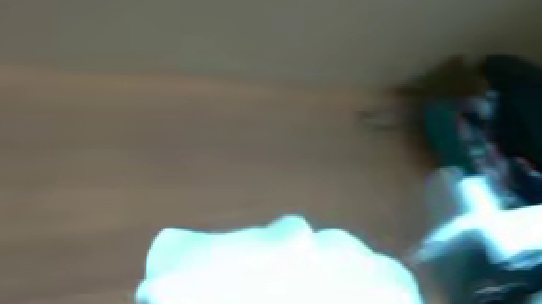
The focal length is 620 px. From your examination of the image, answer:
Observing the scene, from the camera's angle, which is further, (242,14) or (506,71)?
(506,71)

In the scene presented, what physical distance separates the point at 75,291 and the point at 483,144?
1.623ft

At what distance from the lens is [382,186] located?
0.679 meters

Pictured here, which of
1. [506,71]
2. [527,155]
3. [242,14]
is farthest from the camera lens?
[506,71]

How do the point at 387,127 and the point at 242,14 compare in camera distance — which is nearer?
the point at 242,14

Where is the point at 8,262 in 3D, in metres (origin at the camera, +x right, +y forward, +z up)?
(-0.183, 0.444, -0.078)

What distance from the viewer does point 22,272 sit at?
444 mm

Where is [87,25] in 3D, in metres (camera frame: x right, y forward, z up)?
(-0.160, 0.552, 0.111)

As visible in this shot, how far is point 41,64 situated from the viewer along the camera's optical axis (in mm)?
572

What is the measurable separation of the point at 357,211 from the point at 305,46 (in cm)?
18.5

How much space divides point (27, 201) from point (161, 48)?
0.660 feet

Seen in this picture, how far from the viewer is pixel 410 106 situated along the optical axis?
2.662ft

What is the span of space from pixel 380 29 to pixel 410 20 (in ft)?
0.121

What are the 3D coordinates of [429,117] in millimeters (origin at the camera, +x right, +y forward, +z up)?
(201, 775, 43)

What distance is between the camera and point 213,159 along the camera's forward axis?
0.594 metres

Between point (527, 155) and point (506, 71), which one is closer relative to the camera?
point (527, 155)

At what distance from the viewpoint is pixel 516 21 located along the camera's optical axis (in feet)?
2.488

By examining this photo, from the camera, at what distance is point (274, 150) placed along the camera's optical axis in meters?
0.639

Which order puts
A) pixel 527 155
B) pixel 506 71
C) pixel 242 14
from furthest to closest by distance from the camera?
pixel 506 71 > pixel 527 155 > pixel 242 14

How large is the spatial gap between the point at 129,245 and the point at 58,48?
196 millimetres

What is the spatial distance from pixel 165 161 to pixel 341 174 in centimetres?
19.6

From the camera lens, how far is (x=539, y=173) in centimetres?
66.8

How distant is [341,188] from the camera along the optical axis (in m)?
0.648
